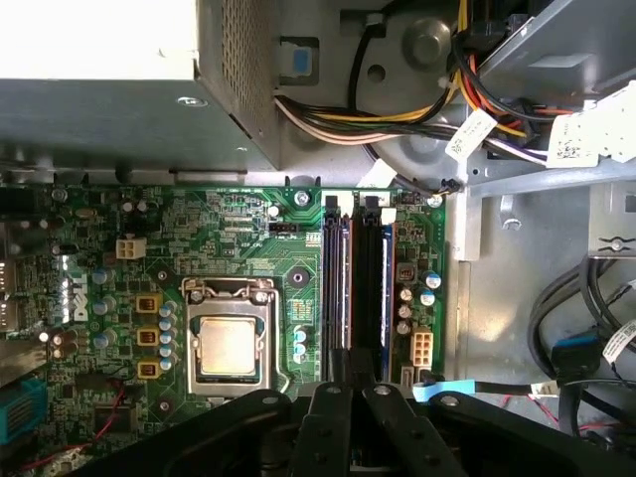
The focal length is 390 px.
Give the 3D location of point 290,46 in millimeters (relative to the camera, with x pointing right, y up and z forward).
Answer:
(-15, 109, 216)

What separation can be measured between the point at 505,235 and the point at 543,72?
97 mm

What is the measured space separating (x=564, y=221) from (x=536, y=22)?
14.1 cm

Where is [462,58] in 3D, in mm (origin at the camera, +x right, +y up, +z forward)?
(56, 72, 151)

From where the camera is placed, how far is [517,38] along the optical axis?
14.1 centimetres

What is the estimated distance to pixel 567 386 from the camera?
0.659 ft

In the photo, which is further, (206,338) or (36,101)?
(206,338)

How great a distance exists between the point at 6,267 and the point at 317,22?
0.216m

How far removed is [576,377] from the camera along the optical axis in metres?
0.205

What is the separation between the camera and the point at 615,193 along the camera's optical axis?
171mm

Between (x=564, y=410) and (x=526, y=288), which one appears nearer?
(x=564, y=410)

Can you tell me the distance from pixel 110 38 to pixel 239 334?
168mm

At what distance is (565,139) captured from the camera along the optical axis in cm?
11.5

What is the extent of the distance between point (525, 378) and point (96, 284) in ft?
0.844

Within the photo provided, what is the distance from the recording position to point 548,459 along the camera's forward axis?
0.083m

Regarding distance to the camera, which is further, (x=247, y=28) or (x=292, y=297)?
(x=292, y=297)

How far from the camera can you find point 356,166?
221mm

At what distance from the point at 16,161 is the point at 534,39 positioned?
0.760 ft

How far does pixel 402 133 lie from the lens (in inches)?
8.29

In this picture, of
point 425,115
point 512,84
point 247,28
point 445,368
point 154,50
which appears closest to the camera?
point 154,50

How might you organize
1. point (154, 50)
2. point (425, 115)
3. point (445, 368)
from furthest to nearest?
1. point (445, 368)
2. point (425, 115)
3. point (154, 50)

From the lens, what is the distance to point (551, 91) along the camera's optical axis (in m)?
0.192

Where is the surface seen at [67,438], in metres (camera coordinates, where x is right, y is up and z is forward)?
(-0.144, -0.113, 0.223)
